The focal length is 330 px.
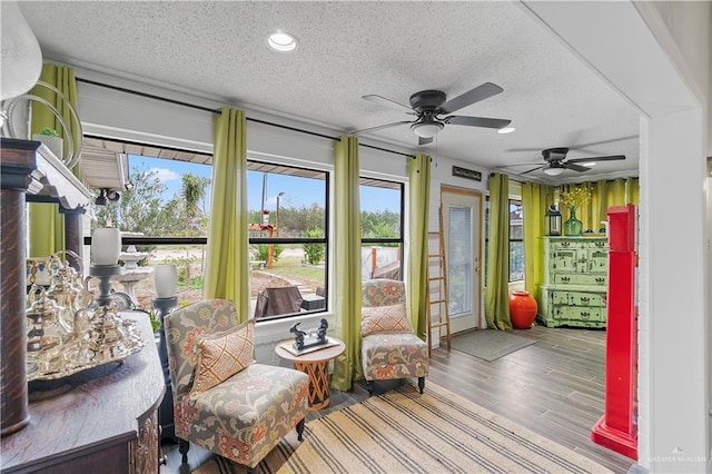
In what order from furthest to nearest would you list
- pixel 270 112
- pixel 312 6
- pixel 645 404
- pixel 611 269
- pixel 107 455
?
1. pixel 270 112
2. pixel 611 269
3. pixel 645 404
4. pixel 312 6
5. pixel 107 455

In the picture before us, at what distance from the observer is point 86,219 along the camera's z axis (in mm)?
2385

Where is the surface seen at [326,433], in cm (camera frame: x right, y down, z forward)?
(-22, 150, 249)

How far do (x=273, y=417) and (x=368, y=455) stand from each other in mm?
743

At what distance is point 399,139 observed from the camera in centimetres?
379

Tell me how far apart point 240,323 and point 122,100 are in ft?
6.06

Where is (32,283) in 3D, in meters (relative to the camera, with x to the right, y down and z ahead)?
(-1.09, 0.16, 1.10)

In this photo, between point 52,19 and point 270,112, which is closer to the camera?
point 52,19

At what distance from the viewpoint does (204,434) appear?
1.99 metres

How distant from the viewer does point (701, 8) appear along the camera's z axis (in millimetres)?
1797

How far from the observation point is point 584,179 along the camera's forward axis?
18.6 ft

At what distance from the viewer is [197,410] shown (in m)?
2.00

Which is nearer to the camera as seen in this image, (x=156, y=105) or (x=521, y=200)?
(x=156, y=105)

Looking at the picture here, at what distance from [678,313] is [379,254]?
286cm

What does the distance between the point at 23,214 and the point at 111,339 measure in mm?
547

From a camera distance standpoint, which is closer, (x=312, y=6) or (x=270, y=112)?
(x=312, y=6)

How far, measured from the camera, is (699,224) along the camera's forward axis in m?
1.63

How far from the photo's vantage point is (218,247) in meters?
2.59

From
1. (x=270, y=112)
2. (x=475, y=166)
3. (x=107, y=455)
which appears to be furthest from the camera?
(x=475, y=166)

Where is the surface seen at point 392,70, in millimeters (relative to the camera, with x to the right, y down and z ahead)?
(239, -1099, 2158)

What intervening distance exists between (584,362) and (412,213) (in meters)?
2.69

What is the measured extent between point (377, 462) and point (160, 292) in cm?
185

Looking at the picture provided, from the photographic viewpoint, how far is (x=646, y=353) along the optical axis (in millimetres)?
1974
